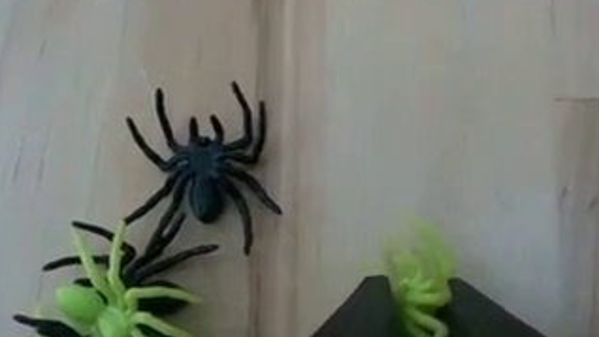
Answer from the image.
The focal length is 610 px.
closer one (the spot at [381, 334], the spot at [566, 78]): the spot at [381, 334]
Euclidean the spot at [381, 334]–the spot at [567, 277]: 1.7 inches
viewer distance to the spot at [596, 262]: 4.0 inches
spatial distance the spot at [48, 34] to the spot at [596, 262]: 4.6 inches
shallower of the spot at [48, 34] and the spot at [567, 277]: the spot at [567, 277]
